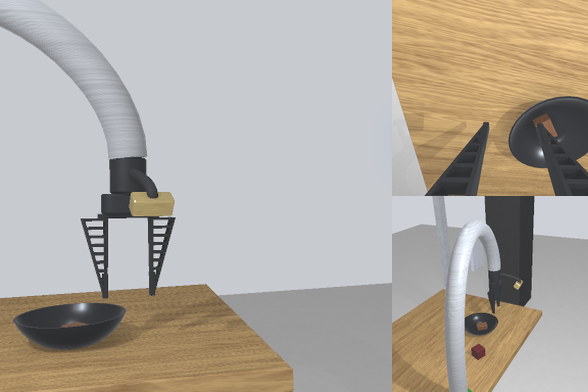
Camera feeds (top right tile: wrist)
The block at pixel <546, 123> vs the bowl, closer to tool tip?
The block.
